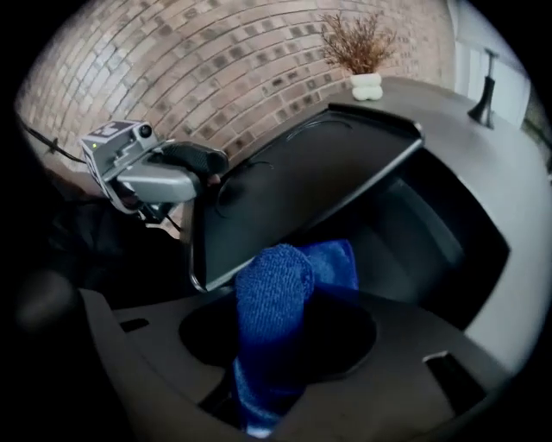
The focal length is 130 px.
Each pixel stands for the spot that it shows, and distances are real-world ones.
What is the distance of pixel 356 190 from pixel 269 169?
3.80 inches

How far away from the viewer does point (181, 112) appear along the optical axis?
0.330 m

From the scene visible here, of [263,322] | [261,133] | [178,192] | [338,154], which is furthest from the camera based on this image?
[261,133]

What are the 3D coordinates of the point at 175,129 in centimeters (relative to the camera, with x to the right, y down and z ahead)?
(-38.6, -34.1, 35.9)

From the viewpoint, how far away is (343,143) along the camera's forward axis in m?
0.112

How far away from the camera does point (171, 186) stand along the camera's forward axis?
0.082 m

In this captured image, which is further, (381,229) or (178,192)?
(381,229)

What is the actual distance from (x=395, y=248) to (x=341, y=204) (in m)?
0.099

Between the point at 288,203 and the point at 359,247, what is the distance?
0.099 meters

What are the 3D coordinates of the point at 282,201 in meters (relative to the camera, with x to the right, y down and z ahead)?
(0.005, -0.015, 0.112)

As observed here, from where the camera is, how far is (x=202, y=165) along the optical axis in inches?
5.01

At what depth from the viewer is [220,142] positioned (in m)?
0.470

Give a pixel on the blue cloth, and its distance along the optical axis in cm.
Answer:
[272,294], 6.7 cm

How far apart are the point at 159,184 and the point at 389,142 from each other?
0.203 metres

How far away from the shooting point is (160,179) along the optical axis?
80mm

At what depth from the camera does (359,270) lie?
0.122 meters

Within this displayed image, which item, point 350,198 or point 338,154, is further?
point 338,154

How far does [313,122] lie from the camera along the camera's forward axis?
15.9 cm
